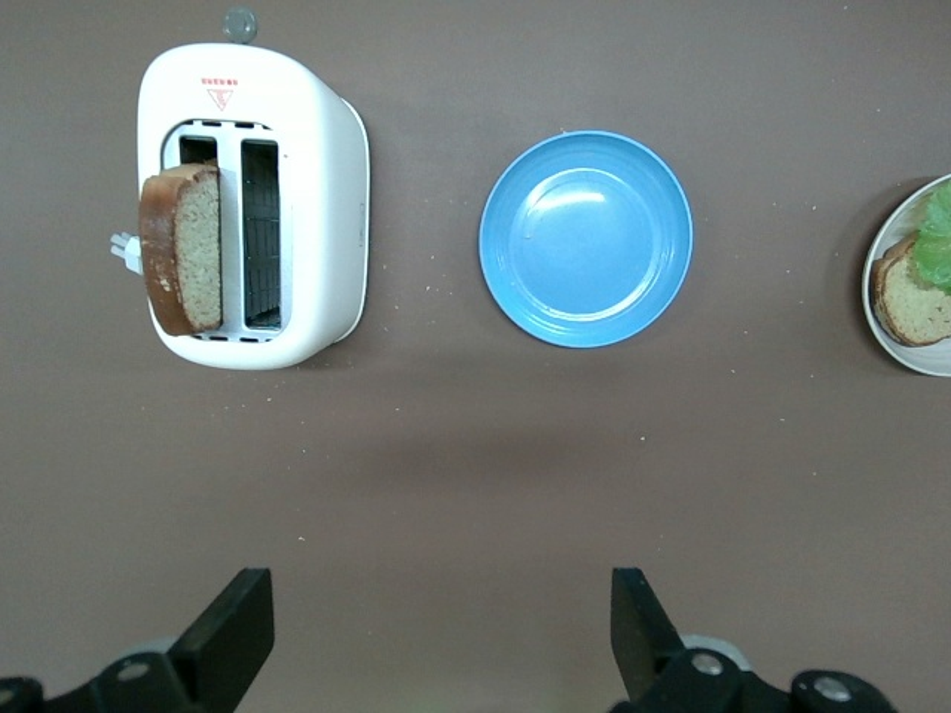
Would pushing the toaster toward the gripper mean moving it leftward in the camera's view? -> no
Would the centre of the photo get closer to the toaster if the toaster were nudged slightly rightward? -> yes
